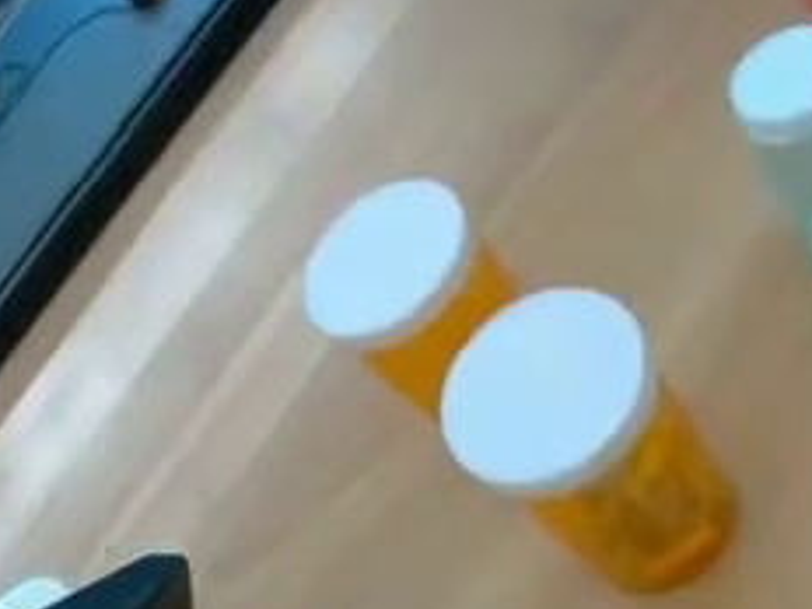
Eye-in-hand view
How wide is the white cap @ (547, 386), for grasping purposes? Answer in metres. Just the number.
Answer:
0.044
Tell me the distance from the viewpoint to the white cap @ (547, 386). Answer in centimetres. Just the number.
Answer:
22.1
